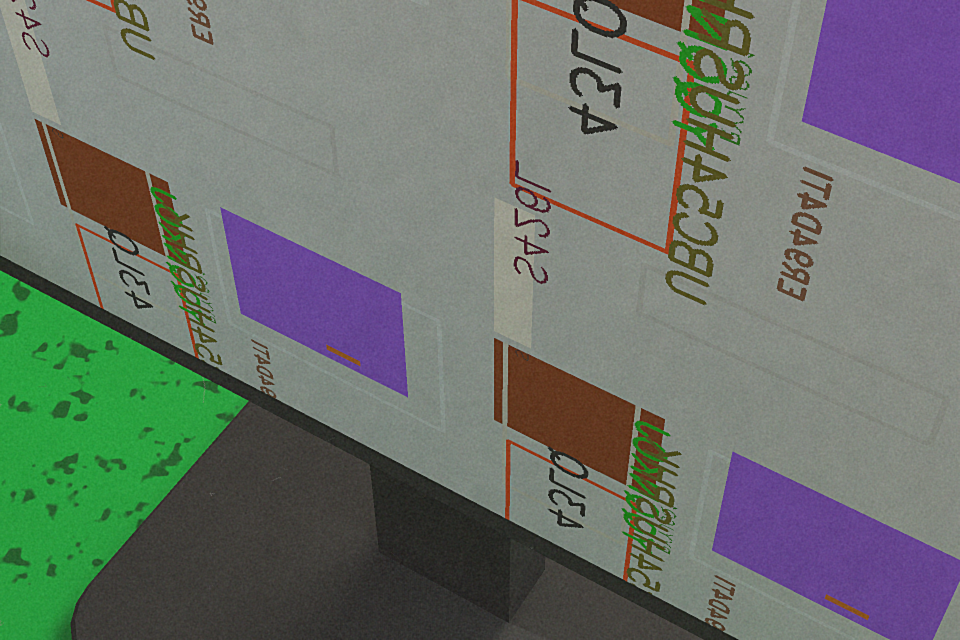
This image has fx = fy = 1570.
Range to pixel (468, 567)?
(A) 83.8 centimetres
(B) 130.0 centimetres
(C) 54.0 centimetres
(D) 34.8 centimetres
C
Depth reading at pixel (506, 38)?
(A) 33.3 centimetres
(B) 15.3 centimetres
A
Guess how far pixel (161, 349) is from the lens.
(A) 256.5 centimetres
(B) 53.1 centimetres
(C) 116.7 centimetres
B
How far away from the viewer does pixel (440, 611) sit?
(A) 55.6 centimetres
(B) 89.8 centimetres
A
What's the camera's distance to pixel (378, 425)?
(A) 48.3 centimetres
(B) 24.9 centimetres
A
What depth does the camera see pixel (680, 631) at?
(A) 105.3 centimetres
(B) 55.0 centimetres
B
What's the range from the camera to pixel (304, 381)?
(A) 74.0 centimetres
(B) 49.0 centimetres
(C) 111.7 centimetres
B
